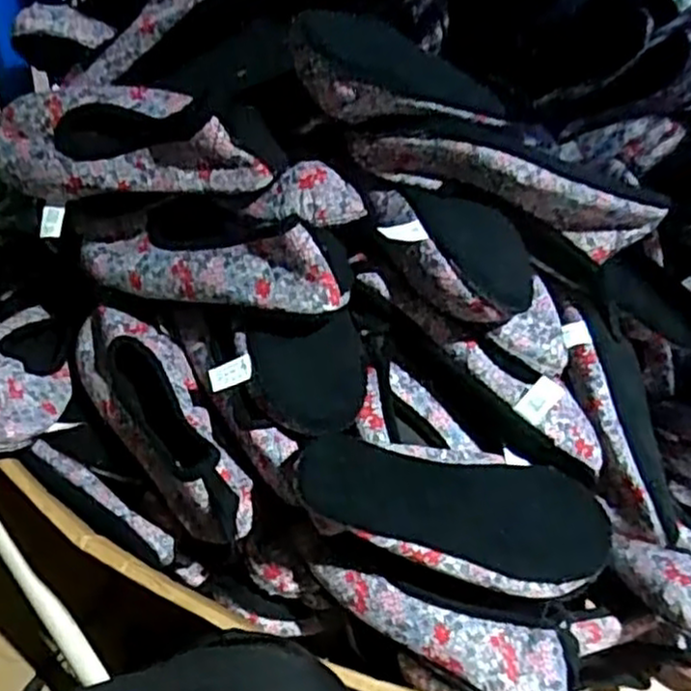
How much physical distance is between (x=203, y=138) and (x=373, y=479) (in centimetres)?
27.5

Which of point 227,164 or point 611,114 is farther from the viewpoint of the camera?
point 611,114

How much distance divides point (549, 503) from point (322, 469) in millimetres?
177

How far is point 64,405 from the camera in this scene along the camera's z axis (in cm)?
63.7

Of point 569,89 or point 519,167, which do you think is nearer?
point 519,167

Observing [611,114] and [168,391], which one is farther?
[611,114]

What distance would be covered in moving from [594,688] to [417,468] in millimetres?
452

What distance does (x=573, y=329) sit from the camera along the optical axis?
70.1 centimetres

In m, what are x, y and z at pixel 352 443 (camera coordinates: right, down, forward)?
(0.005, 0.073, 0.552)

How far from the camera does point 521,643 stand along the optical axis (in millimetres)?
560

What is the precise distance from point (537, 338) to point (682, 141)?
1.374 feet

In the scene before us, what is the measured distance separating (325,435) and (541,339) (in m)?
0.19

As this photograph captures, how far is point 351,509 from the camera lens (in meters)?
0.52

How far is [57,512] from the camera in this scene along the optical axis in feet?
1.89

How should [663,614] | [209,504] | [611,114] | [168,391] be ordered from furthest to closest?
1. [611,114]
2. [663,614]
3. [168,391]
4. [209,504]

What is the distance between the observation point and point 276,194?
59.6cm

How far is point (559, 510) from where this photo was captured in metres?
0.57

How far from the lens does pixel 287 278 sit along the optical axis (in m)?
0.57

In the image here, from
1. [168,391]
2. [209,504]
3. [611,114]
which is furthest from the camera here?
[611,114]

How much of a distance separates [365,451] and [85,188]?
0.30 metres

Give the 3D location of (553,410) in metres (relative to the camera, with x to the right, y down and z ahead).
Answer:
(0.159, 0.053, 0.599)

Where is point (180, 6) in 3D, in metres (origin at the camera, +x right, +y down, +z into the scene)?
(-0.133, -0.267, 0.620)

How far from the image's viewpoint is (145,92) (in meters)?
0.61
